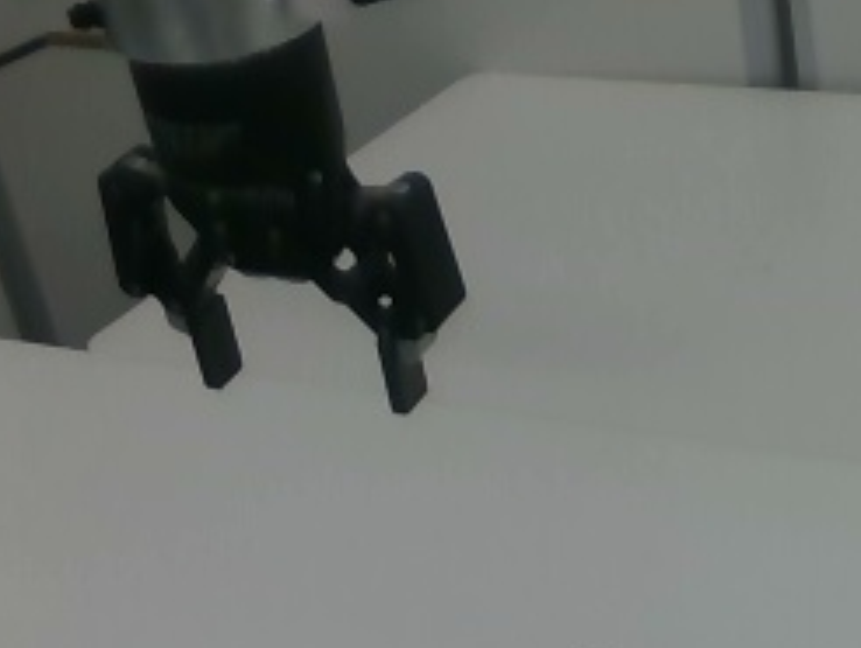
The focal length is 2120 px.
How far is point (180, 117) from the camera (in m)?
0.807
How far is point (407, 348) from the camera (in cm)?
87.9
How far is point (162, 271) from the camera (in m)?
0.908
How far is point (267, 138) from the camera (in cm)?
81.3
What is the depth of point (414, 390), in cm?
89.2
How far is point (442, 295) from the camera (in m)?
0.867
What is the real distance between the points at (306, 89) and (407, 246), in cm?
7.1
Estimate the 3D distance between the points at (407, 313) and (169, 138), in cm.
11.4
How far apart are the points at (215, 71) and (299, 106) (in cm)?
3.4
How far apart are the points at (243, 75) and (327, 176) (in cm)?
5.5
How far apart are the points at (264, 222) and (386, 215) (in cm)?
6.0
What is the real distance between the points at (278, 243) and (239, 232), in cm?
2.5
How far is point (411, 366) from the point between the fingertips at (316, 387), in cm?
6.0
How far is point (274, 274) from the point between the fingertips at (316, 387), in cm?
6.3
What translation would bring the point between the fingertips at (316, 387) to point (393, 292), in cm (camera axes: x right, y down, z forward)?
4.0, -3.6, -3.9
